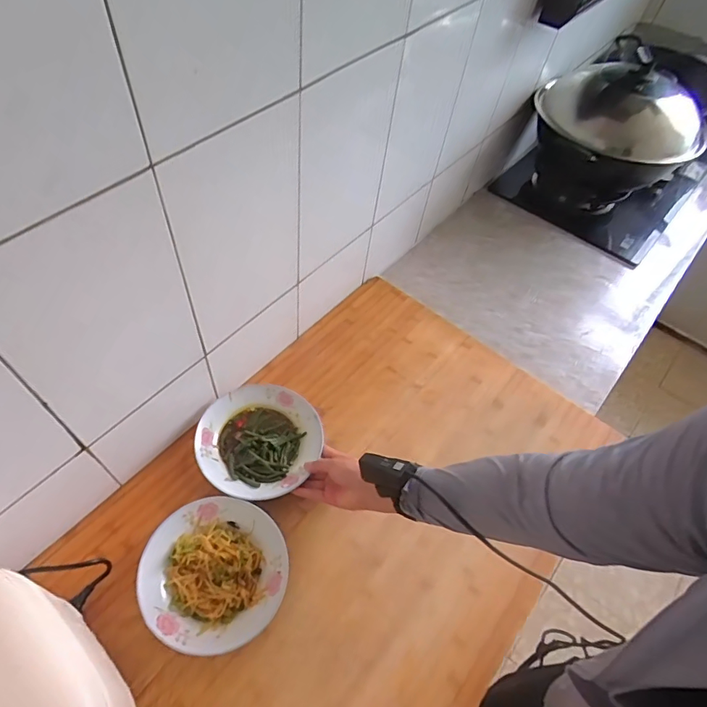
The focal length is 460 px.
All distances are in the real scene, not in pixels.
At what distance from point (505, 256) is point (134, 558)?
101.5cm

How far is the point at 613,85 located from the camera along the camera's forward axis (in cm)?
114.2

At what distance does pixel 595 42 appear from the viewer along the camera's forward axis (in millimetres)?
1435

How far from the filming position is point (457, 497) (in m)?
0.491

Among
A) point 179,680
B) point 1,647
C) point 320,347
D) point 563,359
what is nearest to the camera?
point 1,647

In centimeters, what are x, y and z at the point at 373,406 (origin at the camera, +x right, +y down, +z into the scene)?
(3.4, 9.4, 81.1)

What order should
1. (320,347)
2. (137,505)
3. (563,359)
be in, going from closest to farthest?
(137,505)
(320,347)
(563,359)

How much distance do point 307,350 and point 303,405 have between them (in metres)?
0.146

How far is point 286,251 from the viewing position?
2.335 feet

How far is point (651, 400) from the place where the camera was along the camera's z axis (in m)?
1.878

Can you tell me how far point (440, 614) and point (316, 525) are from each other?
0.679 feet

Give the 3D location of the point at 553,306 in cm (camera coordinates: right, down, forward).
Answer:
(44.3, -10.1, 106.6)

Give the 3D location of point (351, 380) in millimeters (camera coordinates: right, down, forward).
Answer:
(-5, 51, 843)

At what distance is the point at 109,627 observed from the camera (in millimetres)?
550

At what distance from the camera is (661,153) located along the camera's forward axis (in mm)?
1095

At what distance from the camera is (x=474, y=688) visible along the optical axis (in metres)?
0.573

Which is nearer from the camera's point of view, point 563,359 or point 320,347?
point 320,347

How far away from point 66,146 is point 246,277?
34.2 centimetres

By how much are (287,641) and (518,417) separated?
1.748ft

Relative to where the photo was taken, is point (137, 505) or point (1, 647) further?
point (137, 505)

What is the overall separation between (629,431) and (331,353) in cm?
145.1

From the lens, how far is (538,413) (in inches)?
33.40
